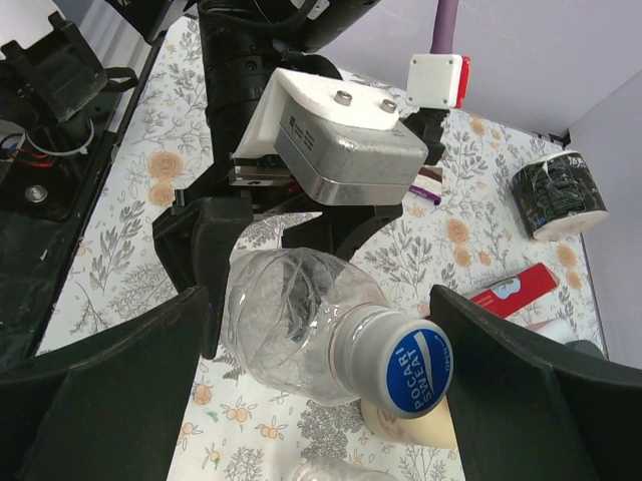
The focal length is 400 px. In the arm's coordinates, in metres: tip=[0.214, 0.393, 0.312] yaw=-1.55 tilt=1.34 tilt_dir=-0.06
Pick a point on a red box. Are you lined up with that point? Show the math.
Red box: at (514, 293)
Going straight down, the gripper lands at: (317, 295)
Gap right in the picture ~ 0.334 m
Gap up in the picture ~ 0.115 m
Picture right, in the arm's axes = (cos(yaw), sin(yaw)) = (cos(-1.55), sin(-1.55)) = (0.021, -1.000)
Picture up, in the arm's axes = (-sin(yaw), cos(yaw)) = (1.000, 0.021)
Move = gap right * picture right + gap up * picture up = 0.334 * (0.021, -1.000) + 0.115 * (1.000, 0.021) = (0.122, -0.332) m
Goal = tip + move = (0.214, 0.393) + (0.122, -0.332) = (0.336, 0.061) m
Length of the move = sqrt(0.122**2 + (-0.332)**2) = 0.354 m
Lined up (within 0.02 m)? 0.354 >= 0.02, so no
